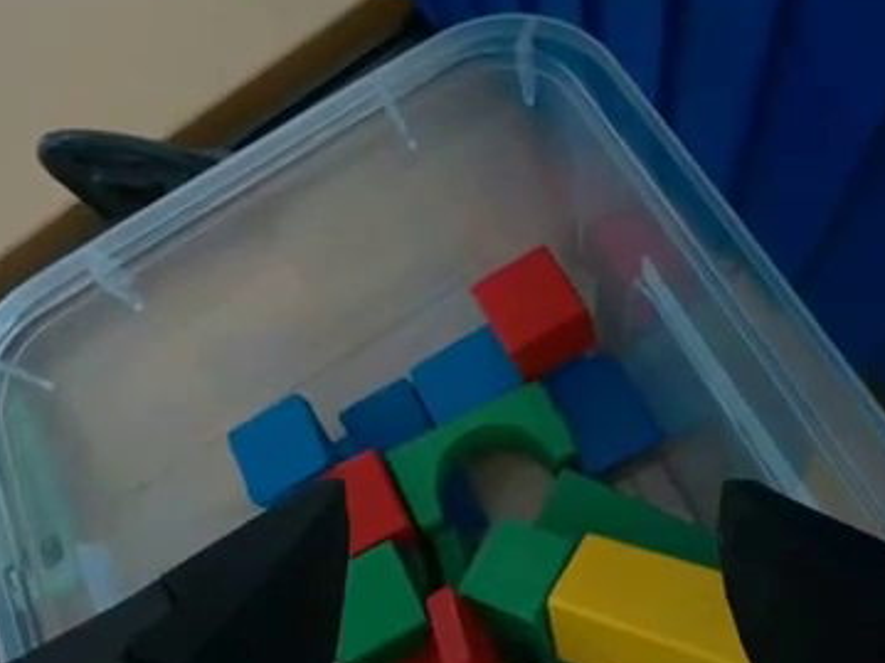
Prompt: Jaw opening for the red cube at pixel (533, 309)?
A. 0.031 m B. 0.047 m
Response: A

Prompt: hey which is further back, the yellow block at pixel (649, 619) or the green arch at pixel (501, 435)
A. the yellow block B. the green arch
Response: B

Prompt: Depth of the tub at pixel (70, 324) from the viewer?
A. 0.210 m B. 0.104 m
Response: A

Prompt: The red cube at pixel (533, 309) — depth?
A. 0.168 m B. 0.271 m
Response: B

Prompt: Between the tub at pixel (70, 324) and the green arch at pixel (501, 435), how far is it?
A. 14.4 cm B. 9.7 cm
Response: A

